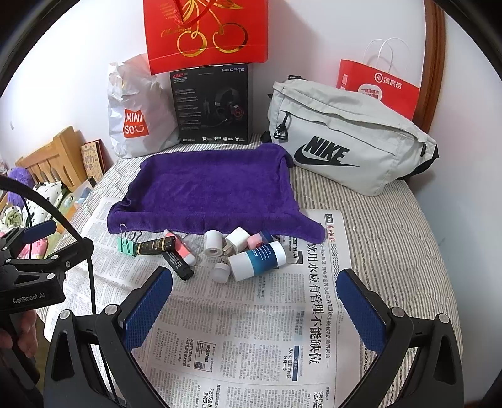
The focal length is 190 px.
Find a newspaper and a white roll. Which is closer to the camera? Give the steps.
Newspaper: at (274, 339), depth ≈ 20.1 cm
White roll: at (213, 238), depth ≈ 27.9 cm
Depths: 20.1 < 27.9
Closer to the camera: newspaper
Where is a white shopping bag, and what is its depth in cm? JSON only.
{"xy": [141, 119], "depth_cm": 39.4}
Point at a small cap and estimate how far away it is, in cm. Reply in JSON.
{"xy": [220, 274], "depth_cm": 25.2}
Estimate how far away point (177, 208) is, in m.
0.351
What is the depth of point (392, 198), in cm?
38.7
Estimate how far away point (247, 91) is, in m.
0.413
